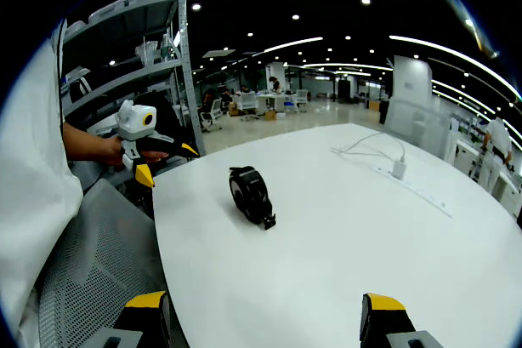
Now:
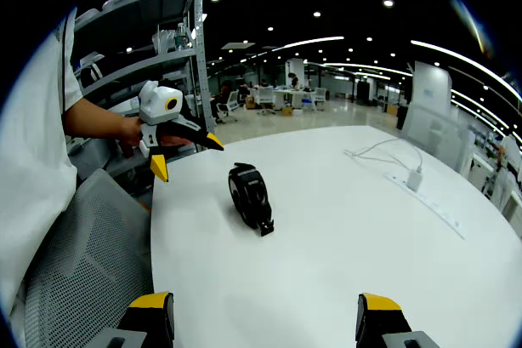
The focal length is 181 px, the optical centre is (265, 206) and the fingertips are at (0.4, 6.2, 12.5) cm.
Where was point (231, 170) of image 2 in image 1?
[232, 172]
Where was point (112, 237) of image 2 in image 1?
[119, 245]
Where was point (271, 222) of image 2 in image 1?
[273, 217]
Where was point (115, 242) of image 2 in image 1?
[122, 250]
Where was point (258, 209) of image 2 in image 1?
[260, 206]
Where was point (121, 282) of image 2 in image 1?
[133, 288]
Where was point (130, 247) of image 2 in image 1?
[138, 254]
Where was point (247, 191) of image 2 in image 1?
[250, 189]
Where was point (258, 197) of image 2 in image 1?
[260, 194]
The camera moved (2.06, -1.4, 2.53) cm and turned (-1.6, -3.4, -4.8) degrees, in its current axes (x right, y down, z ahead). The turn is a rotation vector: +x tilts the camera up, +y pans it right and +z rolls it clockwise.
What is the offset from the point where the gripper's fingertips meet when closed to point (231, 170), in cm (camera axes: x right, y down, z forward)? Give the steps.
Same point in image 1: (232, 172)
Lens distortion: small
Corrected for the turn = (232, 172) rotated by (1.6, 3.4, 4.8) degrees = (246, 165)
Shift in x = 246 - 231 = 15 px
Pixels from centre = 246 - 265 = -19 px
Depth = (focal length × move right - pixels from centre × move ahead) / shift = (181 × 2.06 - (-19) × 2.53) / 15 = (372.86 - (-48.07)) / 15 = 420.93 / 15 = 28.1 cm
Right of the camera ≈ -5.4 cm
Down from the camera ≈ -5.7 cm
Offset = (right, down, depth) - fingertips = (-5.4, -5.7, 28.1) - (0.4, 6.2, 12.5) = (-5.8, -11.9, 15.6) cm
If I closed now, would that point be between the fingertips? no
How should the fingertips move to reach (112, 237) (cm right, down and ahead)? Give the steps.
Same point in image 1: (119, 245)
Lens distortion: too large to triangulate
Estimated depth ≈ 21.2 cm
Right of the camera ≈ -24.8 cm
Down from the camera ≈ 5.1 cm
Offset = (right, down, depth) - fingertips = (-24.8, 5.1, 21.2) - (0.4, 6.2, 12.5) = (-25.2, -1.1, 8.7) cm
If I closed now, would that point be between the fingertips? no
